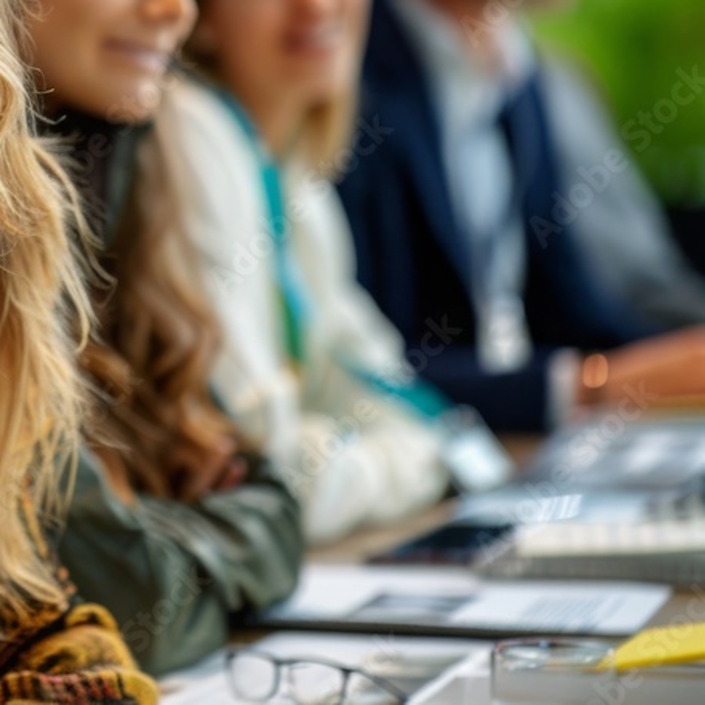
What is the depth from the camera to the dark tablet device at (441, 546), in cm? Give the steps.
Edges: (369, 561), (513, 526)
Physical size across the view ≈ 8.2 cm
Apparent size = √((513 − 369)² + (561 − 526)²) = 148 px
Focal length ≈ 5770 px
Depth = focal length × physical size ÷ apparent size = 5770 × 8.2 ÷ 148 = 319.7 cm
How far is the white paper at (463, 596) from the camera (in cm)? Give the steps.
Edges: (290, 596), (656, 612)
Physical size across the view ≈ 19.2 cm
Apparent size = √((656 − 290)² + (612 − 596)²) = 366 px
Depth = focal length × physical size ÷ apparent size = 5770 × 19.2 ÷ 366 = 302.7 cm
